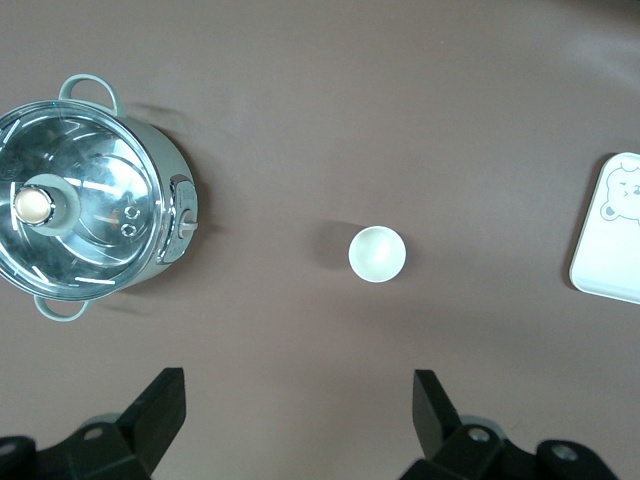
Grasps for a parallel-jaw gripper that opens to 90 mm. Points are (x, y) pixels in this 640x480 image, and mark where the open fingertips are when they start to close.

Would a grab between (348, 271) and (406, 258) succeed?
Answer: Yes

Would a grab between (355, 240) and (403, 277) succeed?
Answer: No

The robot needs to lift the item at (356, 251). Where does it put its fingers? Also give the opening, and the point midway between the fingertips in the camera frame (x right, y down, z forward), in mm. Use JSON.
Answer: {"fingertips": [[350, 271], [397, 230]], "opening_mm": 90, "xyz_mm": [73, 9, 558]}

